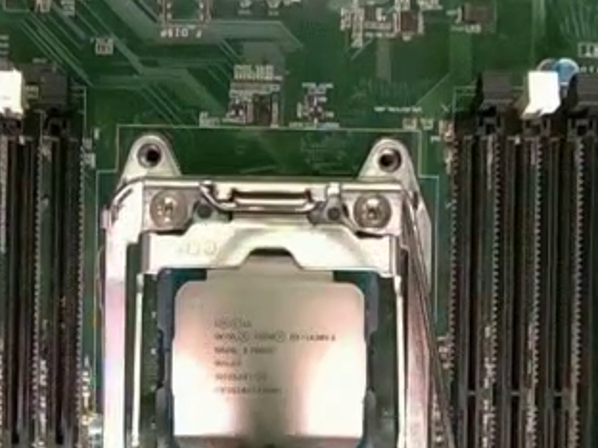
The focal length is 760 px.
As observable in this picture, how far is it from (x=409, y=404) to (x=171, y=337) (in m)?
0.058

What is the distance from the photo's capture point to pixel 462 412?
18.3cm

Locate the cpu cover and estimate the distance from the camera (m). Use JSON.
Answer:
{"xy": [388, 349], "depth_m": 0.180}

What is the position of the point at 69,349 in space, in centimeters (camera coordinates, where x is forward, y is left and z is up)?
(17.3, 5.3, -2.9)

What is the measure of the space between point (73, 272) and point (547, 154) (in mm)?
113

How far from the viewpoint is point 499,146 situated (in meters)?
0.179

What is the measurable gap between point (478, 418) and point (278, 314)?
2.13 inches

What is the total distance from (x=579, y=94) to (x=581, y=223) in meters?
0.032

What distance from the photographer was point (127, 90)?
17.3 cm

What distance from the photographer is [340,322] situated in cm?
17.3

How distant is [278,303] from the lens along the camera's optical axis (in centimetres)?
17.1

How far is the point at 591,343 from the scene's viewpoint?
182 millimetres

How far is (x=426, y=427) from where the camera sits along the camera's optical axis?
0.599 ft

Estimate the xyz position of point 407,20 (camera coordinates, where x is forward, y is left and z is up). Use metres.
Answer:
(0.179, -0.025, 0.048)

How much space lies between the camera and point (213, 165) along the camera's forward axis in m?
0.176
